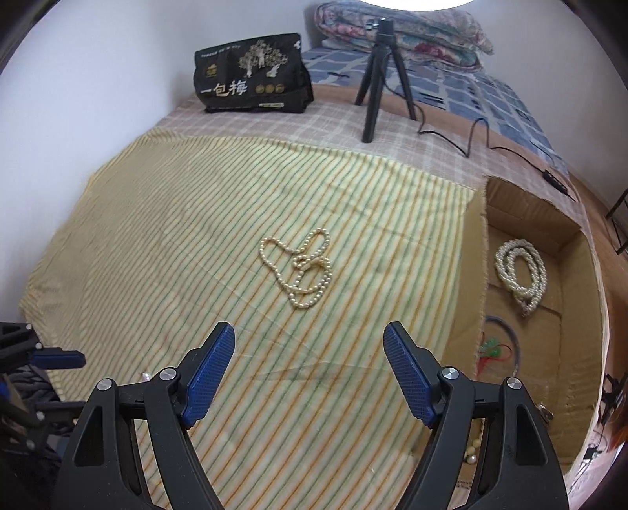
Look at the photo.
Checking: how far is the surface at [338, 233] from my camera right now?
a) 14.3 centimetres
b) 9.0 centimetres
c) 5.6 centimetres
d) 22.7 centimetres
d
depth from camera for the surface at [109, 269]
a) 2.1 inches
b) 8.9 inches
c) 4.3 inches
b
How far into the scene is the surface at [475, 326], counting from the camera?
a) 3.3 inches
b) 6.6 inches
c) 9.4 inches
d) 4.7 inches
d
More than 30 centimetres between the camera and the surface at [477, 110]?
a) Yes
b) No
a
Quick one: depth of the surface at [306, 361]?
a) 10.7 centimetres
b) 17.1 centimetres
b
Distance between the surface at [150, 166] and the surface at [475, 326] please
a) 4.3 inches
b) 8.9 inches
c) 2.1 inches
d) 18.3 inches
d
